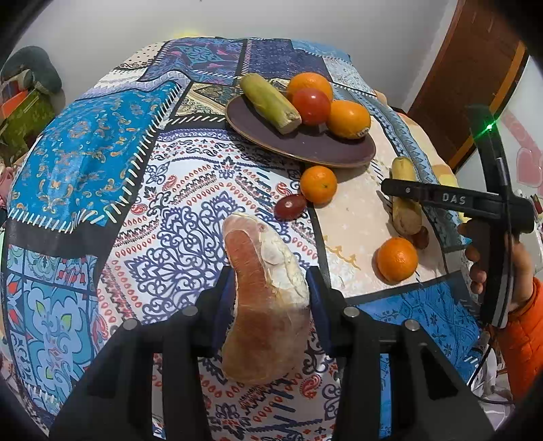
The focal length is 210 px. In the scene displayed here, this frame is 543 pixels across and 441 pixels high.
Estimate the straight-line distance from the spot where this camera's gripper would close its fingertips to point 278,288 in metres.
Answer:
0.032

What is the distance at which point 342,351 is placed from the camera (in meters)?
0.062

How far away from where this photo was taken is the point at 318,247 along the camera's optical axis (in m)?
0.162

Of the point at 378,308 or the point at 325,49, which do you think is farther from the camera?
the point at 325,49

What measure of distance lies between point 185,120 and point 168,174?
0.305 ft

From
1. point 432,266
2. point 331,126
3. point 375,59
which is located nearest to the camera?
point 432,266

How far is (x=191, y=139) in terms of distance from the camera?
20.2 centimetres

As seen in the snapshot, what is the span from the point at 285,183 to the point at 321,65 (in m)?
0.424

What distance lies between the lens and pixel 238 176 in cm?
18.9

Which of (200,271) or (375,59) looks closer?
(200,271)

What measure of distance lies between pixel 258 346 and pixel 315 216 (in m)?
0.119

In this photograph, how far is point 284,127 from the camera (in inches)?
8.13

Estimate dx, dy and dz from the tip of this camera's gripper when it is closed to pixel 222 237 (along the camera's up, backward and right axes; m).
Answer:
(0.020, -0.025, -0.037)

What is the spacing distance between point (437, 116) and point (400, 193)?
79.85 inches

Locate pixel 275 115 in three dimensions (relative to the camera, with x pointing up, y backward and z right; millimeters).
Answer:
(112, -207, 4)

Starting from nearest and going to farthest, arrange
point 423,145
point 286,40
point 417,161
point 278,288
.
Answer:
point 278,288
point 417,161
point 423,145
point 286,40

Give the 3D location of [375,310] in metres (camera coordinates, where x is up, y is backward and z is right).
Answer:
(-0.070, -0.134, 0.078)

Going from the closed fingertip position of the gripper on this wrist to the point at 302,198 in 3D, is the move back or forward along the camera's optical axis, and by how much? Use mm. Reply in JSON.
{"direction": "forward", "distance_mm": 42}

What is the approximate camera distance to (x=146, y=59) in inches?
11.49

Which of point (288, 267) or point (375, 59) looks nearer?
point (288, 267)

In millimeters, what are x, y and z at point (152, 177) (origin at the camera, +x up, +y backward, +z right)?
(40, -177, -116)

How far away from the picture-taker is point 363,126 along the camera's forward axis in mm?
221

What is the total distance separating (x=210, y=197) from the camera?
172 millimetres

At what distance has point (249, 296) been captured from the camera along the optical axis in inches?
3.98

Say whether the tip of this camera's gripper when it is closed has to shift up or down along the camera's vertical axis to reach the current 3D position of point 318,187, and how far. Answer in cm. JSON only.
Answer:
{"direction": "up", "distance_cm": 6.1}

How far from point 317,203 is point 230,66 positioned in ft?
1.226

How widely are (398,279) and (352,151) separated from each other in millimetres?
162
